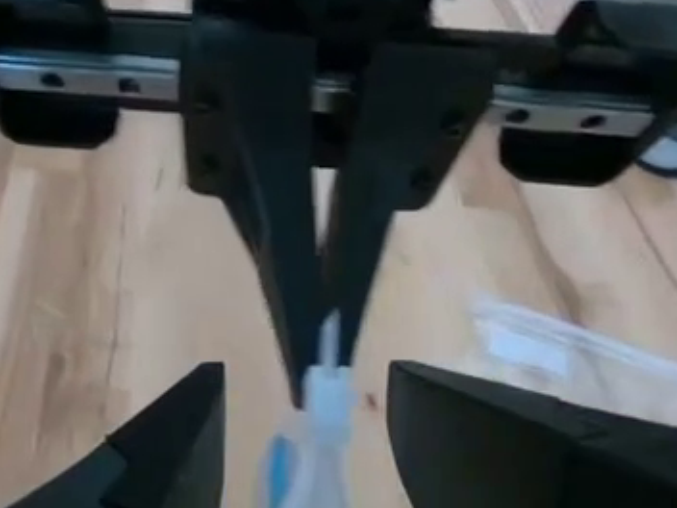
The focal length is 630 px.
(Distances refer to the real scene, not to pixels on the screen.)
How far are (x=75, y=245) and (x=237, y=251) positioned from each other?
0.10 meters

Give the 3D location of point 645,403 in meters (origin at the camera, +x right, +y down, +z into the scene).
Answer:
(0.171, 0.085, 0.376)

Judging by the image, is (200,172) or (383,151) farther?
(200,172)

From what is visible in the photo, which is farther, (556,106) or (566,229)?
(566,229)

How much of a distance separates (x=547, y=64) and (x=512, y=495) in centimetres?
12.9

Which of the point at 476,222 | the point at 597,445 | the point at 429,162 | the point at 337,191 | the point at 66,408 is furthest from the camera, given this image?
the point at 476,222

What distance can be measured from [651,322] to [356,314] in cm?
33.9

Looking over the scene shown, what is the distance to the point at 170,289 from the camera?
1.168ft

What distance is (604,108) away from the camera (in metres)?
0.17

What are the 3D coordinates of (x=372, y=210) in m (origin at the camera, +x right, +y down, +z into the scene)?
(0.007, -0.010, 0.143)

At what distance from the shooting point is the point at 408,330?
37.4cm

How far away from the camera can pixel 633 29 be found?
0.16 metres

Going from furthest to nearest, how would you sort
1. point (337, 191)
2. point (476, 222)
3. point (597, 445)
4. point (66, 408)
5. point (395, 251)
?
point (476, 222), point (395, 251), point (66, 408), point (337, 191), point (597, 445)

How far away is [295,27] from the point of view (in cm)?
14.8

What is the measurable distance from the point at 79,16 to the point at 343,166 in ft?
0.24

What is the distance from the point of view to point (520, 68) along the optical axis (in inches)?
6.65

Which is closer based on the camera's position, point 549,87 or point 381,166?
point 381,166

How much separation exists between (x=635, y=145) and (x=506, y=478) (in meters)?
0.14

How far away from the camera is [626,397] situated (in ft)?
1.23

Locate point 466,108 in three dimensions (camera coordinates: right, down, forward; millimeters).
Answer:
(29, -33, 151)

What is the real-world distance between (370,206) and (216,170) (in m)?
0.05

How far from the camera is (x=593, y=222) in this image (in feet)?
1.54

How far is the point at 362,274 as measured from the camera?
0.14 m
